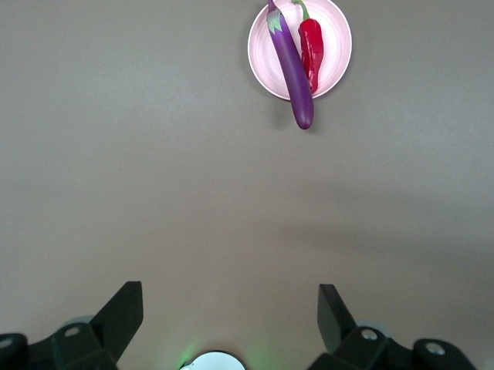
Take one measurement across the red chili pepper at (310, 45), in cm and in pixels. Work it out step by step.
Physical span ≈ 3.8 cm
Edge pixels: (302, 47), (322, 43)
Span in the image = √((322 - 302)² + (47 - 43)²) = 20 px
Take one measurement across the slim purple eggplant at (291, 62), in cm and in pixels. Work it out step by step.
Physical span ≈ 3.8 cm
Edge pixels: (281, 66), (301, 60)
Span in the image = √((301 - 281)² + (66 - 60)²) = 21 px
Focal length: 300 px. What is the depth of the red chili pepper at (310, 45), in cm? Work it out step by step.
Depth = focal length × physical span / span in the image = 300 × 3.8 / 20 = 57.0 cm
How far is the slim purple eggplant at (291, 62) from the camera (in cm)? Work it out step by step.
Depth = focal length × physical span / span in the image = 300 × 3.8 / 21 = 54.3 cm
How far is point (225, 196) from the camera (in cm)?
65.4
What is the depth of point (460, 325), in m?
0.68
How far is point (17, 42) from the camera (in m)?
0.61
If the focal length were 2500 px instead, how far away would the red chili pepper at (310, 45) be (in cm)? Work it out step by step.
Depth = focal length × physical span / span in the image = 2500 × 3.8 / 20 = 475.0 cm
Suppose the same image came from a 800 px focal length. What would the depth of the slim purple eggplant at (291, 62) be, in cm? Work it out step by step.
Depth = focal length × physical span / span in the image = 800 × 3.8 / 21 = 144.8 cm
